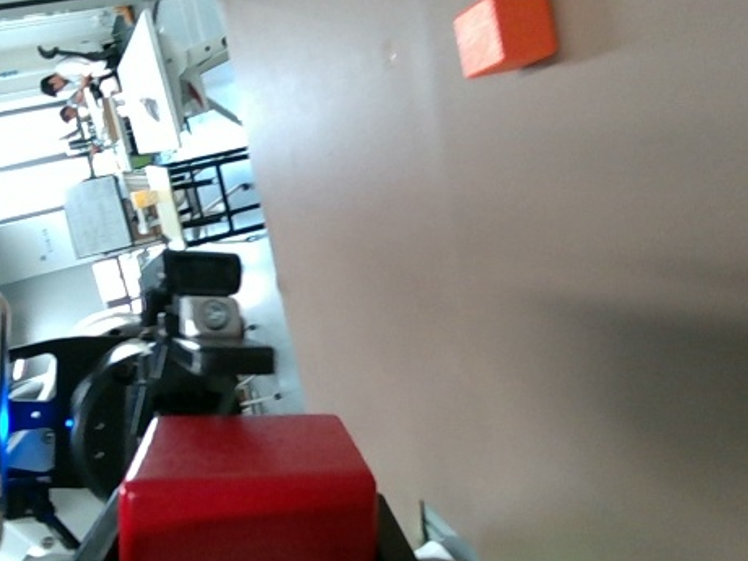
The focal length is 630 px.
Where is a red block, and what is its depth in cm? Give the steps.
Position in the image: (249, 513)
Endpoints: (121, 548), (374, 548)
Size in pixels = 374 - 121 = 253 px
True size ≈ 5.0 cm
Depth = focal length * true size / size in pixels = 630 * 5.0 / 253 = 12.5 cm
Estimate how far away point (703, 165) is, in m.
0.37
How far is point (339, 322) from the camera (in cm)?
107.1
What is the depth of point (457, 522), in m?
0.84
